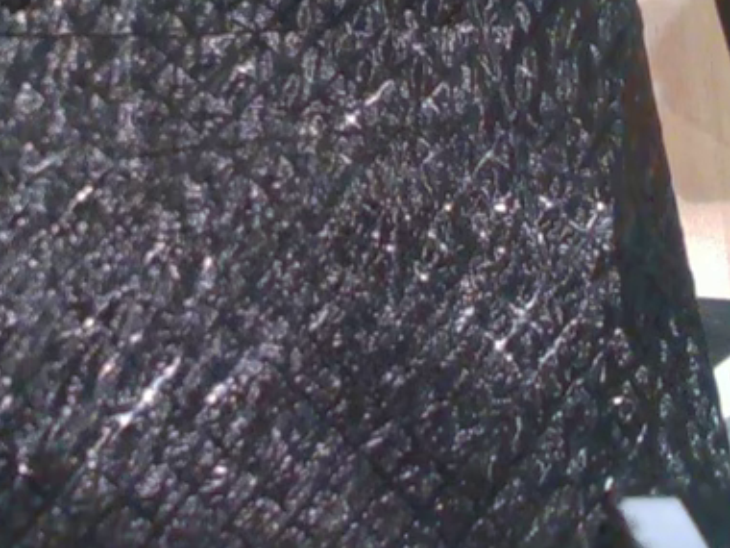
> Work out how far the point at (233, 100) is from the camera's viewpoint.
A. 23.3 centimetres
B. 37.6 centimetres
A
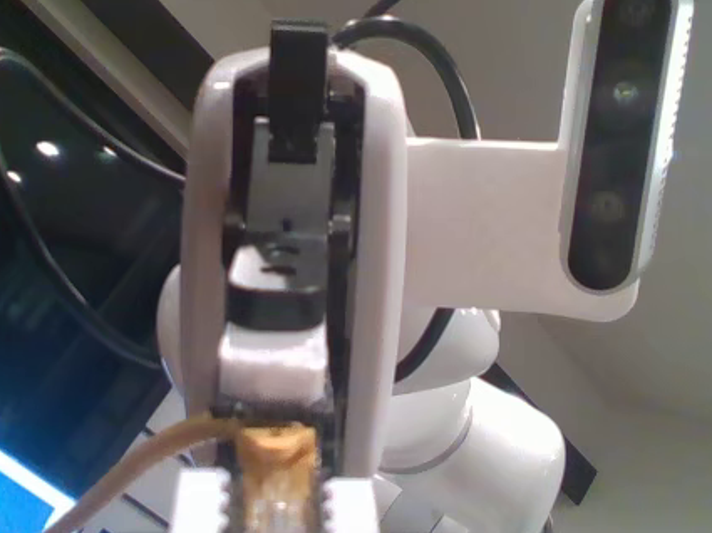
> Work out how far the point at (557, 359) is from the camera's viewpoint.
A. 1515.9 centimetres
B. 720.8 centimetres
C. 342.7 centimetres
C
